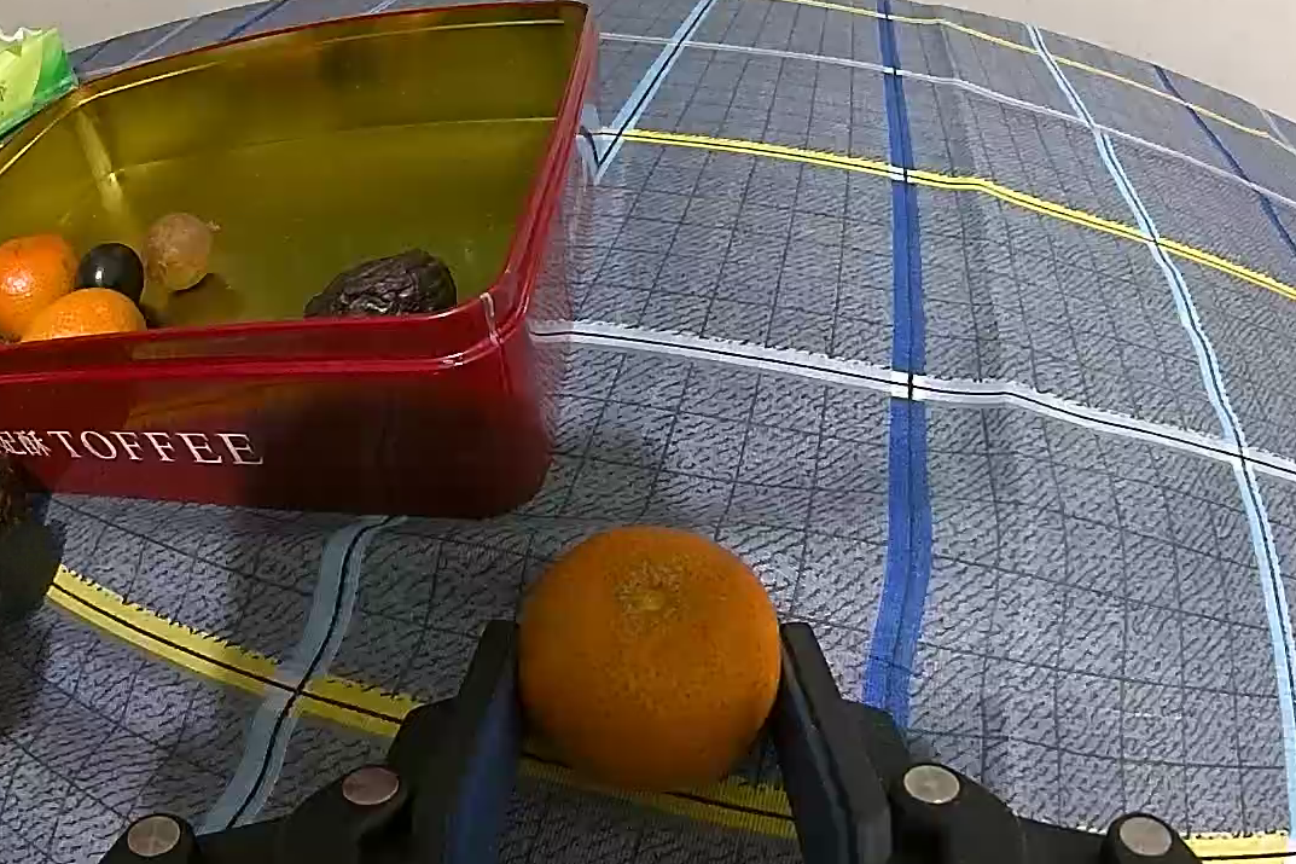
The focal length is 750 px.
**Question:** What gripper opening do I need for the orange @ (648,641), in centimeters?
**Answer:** Looks like 3.8 centimeters.

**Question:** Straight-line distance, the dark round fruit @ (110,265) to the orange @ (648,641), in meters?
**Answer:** Around 0.196 meters.

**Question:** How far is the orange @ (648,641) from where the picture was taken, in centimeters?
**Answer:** Estimated at 9.9 centimeters.

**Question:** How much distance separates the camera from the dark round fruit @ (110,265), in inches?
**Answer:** I'd say 6.9 inches.

